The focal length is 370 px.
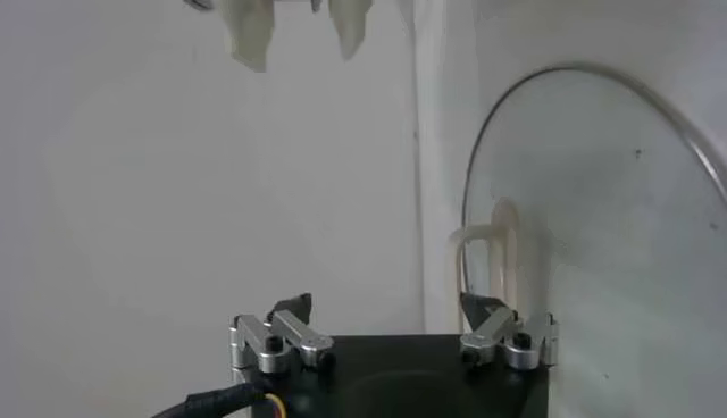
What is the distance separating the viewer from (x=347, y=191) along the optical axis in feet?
1.89

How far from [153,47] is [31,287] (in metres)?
0.40

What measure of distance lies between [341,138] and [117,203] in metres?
0.34

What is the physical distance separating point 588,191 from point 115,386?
719 mm

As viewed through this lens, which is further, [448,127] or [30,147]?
[30,147]

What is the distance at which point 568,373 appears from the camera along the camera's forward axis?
0.24 m

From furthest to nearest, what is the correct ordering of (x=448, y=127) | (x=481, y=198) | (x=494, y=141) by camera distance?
(x=448, y=127), (x=481, y=198), (x=494, y=141)

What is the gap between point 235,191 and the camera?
1.827 ft

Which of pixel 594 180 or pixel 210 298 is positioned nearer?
pixel 594 180

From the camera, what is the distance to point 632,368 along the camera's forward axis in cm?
19.0

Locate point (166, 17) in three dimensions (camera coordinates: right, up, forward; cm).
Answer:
(-27.1, 26.3, 49.9)

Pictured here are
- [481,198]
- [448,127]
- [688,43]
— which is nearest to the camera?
[688,43]

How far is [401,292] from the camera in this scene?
0.62m

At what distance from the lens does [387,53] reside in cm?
54.5

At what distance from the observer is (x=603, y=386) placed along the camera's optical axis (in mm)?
210

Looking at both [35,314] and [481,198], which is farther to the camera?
[35,314]

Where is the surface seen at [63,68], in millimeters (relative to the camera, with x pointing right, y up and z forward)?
(-408, 193, 495)

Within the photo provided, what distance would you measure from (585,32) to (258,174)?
0.46 meters

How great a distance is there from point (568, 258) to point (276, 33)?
475 millimetres

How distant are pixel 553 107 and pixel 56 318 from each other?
2.337 ft

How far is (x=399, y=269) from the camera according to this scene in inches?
24.03

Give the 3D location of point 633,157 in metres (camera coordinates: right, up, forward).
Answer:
(0.126, 0.026, 0.175)

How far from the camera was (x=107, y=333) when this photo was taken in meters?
0.57
